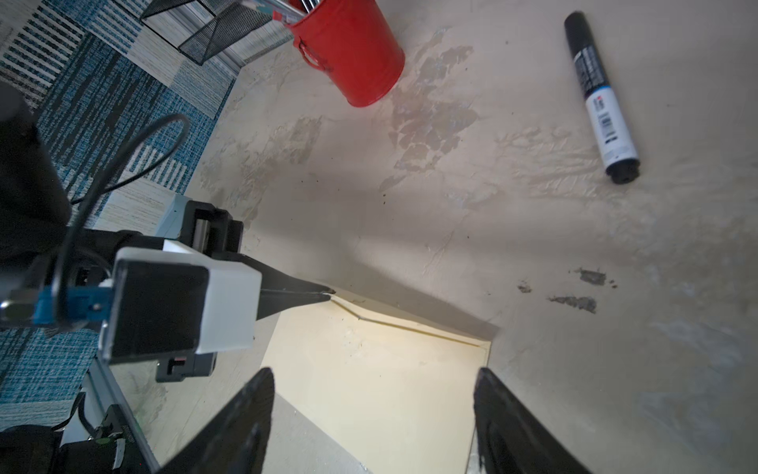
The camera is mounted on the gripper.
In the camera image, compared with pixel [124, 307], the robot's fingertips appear lower.
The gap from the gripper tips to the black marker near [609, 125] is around 21 centimeters.
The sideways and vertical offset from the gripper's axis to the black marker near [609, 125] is 16 centimeters to the right and 7 centimeters up.
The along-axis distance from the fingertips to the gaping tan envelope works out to 9 centimeters.
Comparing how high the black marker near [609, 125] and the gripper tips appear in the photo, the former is higher.
